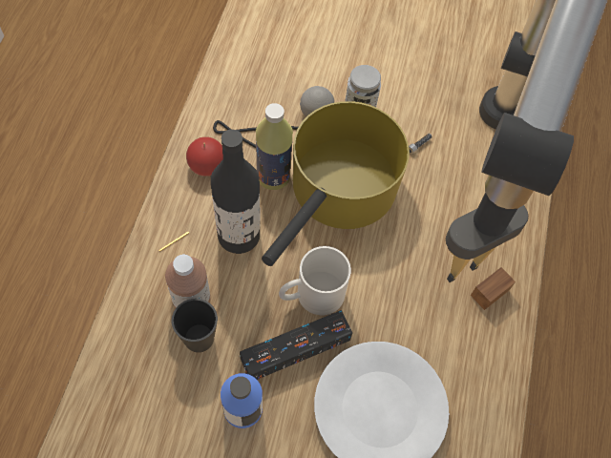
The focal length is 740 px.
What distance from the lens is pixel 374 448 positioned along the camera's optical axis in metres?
1.142

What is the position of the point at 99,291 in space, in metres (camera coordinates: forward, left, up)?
(2.089, 0.584, -0.177)

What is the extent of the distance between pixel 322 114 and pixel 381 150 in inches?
5.68

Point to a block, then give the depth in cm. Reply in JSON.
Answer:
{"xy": [493, 288], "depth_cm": 124.0}

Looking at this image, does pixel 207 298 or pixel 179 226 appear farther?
pixel 179 226

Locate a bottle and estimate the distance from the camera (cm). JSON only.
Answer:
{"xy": [242, 400], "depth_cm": 105.8}

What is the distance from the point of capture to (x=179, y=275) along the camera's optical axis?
113.1cm

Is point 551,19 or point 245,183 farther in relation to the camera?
point 245,183

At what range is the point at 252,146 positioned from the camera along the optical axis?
4.562ft

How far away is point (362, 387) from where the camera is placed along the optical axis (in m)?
1.186

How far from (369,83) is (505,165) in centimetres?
60.8

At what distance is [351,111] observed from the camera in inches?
52.34

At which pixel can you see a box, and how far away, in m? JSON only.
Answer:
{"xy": [296, 345], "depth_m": 1.174}

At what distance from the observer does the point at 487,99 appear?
1427mm

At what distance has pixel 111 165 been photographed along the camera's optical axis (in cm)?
228.2

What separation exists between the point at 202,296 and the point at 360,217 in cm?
30.7

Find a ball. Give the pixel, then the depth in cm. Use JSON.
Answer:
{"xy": [315, 99], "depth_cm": 137.3}

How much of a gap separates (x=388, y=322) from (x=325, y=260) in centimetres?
15.0

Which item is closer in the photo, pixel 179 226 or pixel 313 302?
pixel 313 302

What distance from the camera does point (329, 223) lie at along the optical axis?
131.4 cm

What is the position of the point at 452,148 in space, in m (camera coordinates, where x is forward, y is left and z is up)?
(1.413, -0.283, 0.155)
